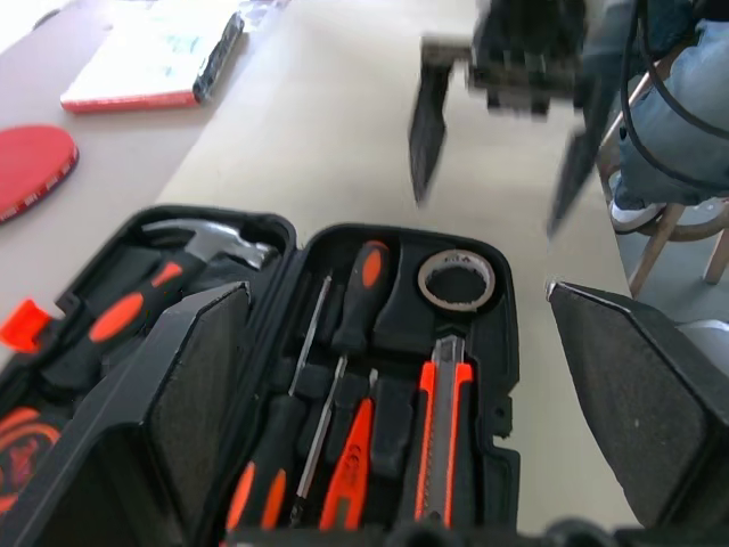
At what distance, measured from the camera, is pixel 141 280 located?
0.952ft

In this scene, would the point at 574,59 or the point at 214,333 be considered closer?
the point at 214,333

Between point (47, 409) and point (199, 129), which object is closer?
point (47, 409)

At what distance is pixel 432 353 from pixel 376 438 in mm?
59

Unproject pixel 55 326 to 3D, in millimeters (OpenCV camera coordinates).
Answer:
(-187, 30, 268)

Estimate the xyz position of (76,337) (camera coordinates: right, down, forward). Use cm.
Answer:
(-17.2, 3.7, 26.5)

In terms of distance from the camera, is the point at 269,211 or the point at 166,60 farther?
the point at 166,60

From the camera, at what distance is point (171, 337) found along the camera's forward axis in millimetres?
70

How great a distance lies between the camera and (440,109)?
0.879 feet

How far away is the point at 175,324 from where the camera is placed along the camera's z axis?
7.3 cm

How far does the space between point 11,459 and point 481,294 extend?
26.7cm

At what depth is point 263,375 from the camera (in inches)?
9.49

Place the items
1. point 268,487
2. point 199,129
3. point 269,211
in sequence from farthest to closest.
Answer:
point 199,129 > point 269,211 > point 268,487

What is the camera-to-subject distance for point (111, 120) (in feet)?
1.482

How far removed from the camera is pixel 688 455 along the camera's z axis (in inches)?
2.38

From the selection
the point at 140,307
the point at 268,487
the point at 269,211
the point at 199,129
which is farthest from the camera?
the point at 199,129

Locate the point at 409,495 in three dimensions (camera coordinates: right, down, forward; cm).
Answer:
(2.1, 10.2, 20.7)

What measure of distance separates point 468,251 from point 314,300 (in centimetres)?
10.3

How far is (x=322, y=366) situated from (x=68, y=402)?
141mm

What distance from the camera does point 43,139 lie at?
0.403 metres

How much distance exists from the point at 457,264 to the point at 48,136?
39.0cm

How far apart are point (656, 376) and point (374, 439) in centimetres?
17.4

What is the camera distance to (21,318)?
263 millimetres
